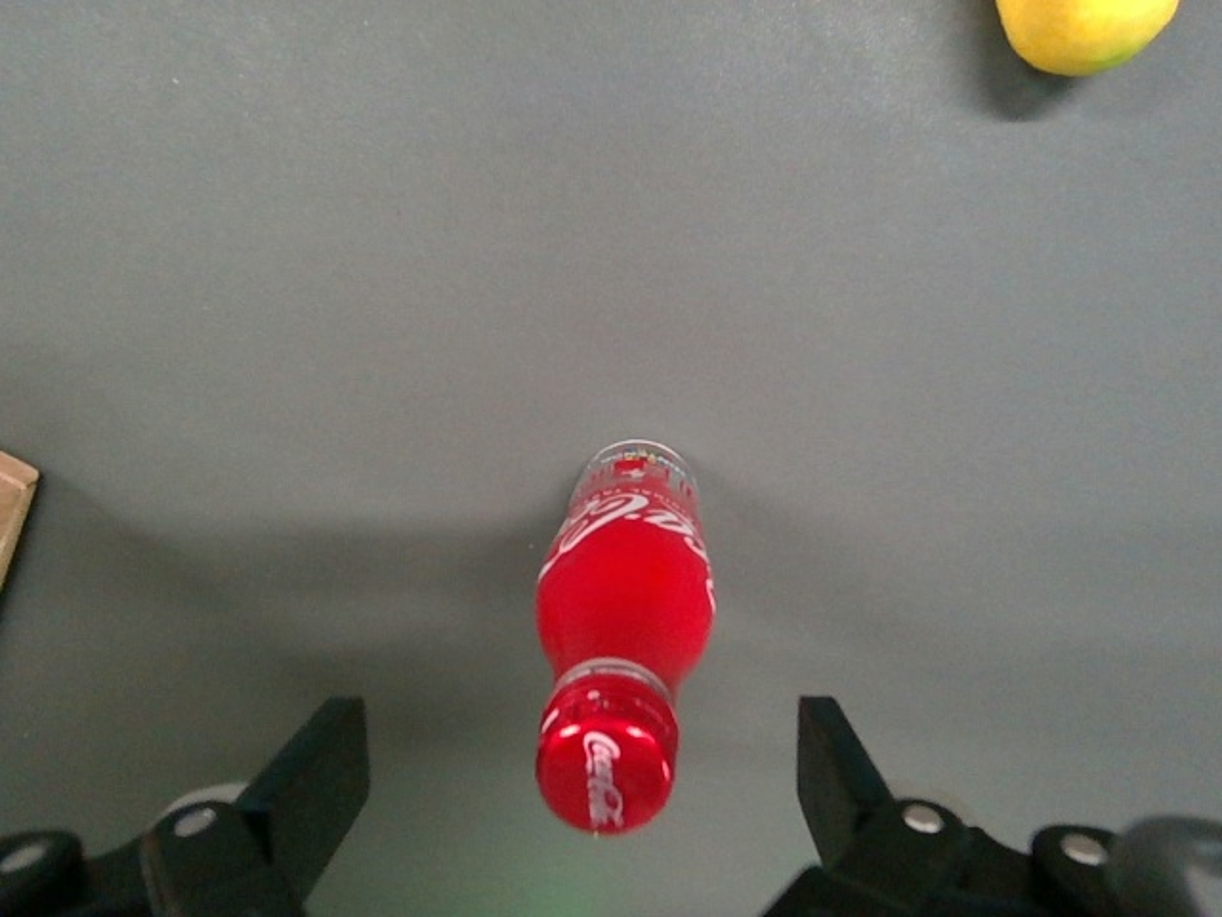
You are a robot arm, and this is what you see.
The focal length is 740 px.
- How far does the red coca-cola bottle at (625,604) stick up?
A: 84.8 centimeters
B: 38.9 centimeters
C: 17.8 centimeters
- C
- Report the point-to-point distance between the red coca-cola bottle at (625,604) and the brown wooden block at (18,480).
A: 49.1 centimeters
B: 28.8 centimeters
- B
